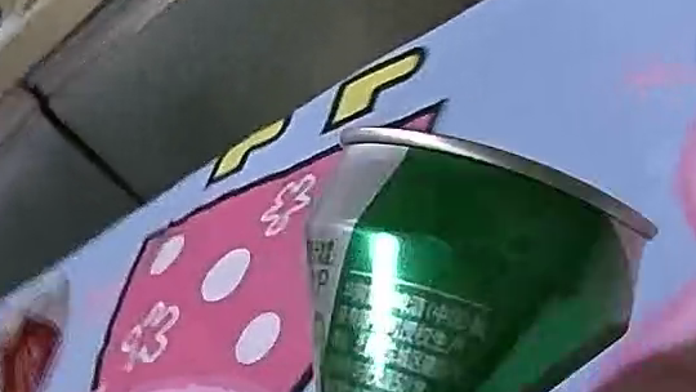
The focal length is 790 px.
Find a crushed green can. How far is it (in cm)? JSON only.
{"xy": [440, 312], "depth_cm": 9.9}
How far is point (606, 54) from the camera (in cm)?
27.3
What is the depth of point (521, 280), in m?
0.099
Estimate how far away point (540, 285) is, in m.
0.099
